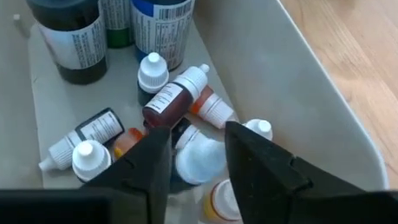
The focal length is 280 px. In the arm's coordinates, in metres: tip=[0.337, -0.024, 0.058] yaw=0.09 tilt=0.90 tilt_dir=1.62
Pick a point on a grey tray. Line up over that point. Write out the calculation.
Grey tray: pixel (318, 91)
Spot straight below the gripper: (193, 148)
Gap right in the image ≈ 0.050 m
Gap up in the image ≈ 0.018 m
Image right, in the arm's axes = (cos(yaw), sin(yaw)) = (cos(0.09), sin(0.09)) = (0.996, 0.090)
Image up, in the arm's axes = (-sin(yaw), cos(yaw)) = (-0.090, 0.996)
Move = gap right × image right + gap up × image up = 0.050 × (0.996, 0.090) + 0.018 × (-0.090, 0.996) = (0.048, 0.022) m
Goal = tip + move = (0.337, -0.024) + (0.048, 0.022) = (0.385, -0.002) m
Distance to move = √(0.048² + 0.022²) = 0.053 m
Already lined up (within 0.02 m)? 0.053 ≥ 0.02, so no
